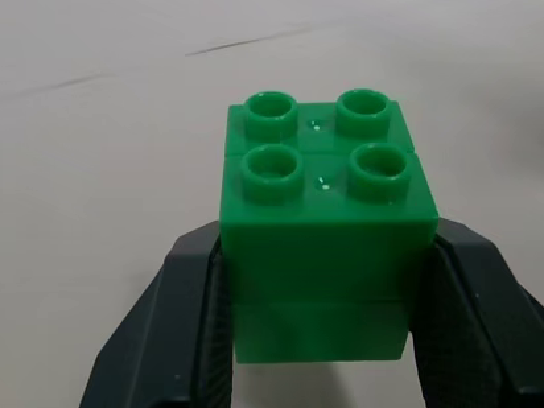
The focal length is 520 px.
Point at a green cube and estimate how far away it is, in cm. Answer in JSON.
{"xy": [329, 211], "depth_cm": 7.7}
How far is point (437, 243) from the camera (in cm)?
8.0
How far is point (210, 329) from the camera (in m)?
0.07
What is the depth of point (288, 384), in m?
0.11
